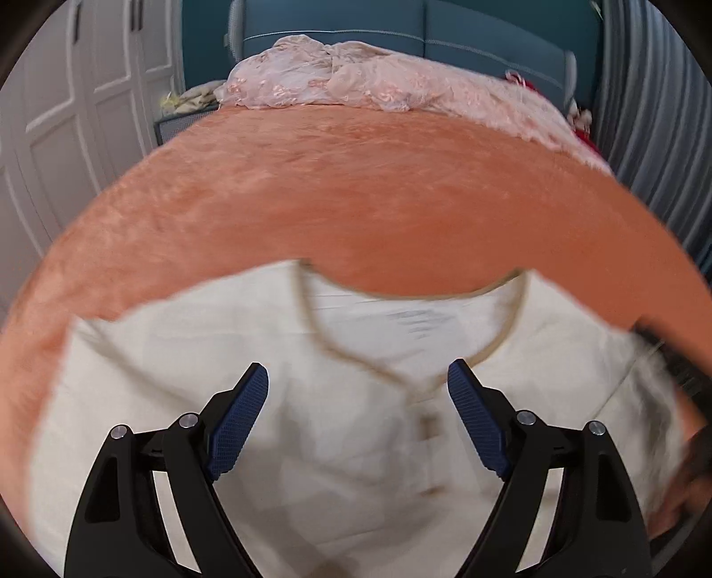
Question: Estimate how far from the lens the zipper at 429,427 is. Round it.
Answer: about 12 cm

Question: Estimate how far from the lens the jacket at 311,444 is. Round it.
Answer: about 11 cm

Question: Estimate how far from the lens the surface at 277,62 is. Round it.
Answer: about 71 cm

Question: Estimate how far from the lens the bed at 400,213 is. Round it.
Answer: about 29 cm

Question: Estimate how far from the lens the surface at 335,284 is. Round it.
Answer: about 21 cm

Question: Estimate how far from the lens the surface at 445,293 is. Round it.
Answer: about 21 cm

